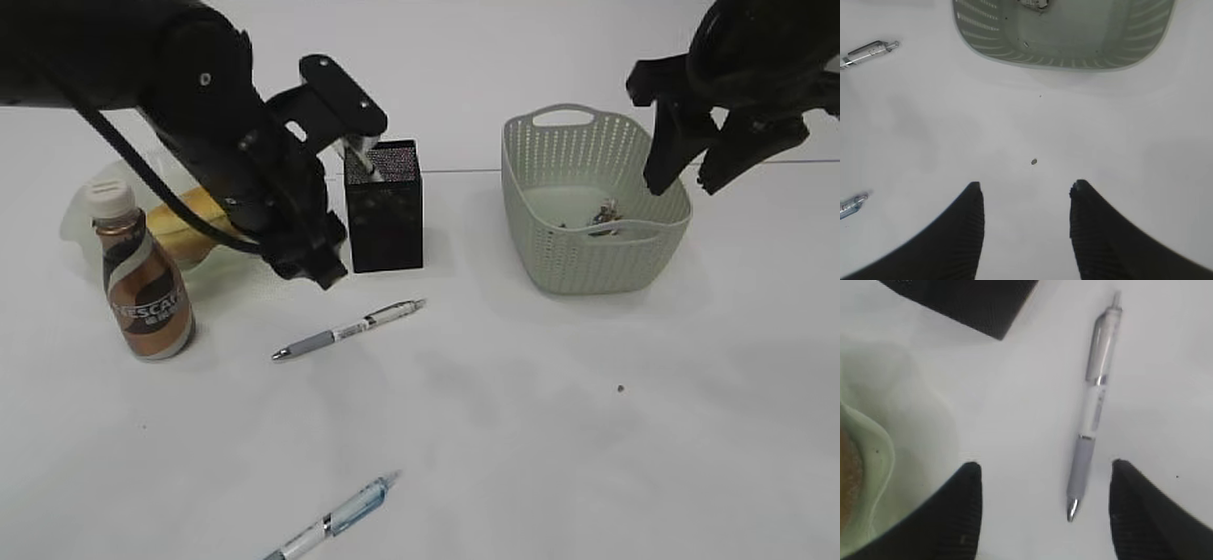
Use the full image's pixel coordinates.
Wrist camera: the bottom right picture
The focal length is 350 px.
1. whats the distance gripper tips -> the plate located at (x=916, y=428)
roughly 17.4 cm
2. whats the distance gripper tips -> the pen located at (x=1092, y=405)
roughly 11.0 cm
